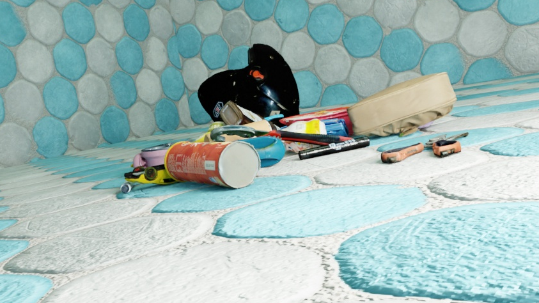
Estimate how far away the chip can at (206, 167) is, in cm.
93.6
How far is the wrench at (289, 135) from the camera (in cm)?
108.0
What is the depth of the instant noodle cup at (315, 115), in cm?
134.3
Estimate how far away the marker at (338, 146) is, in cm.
105.4
